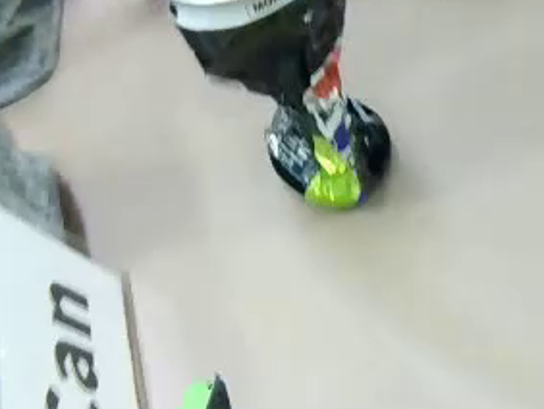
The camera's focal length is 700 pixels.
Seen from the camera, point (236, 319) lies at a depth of 11.3in.
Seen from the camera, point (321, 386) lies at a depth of 10.3in.
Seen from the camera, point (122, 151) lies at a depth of 14.1in.
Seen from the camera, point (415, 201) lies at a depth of 11.5in.
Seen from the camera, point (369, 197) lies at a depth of 11.6in.
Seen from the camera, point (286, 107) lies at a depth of 9.8in.
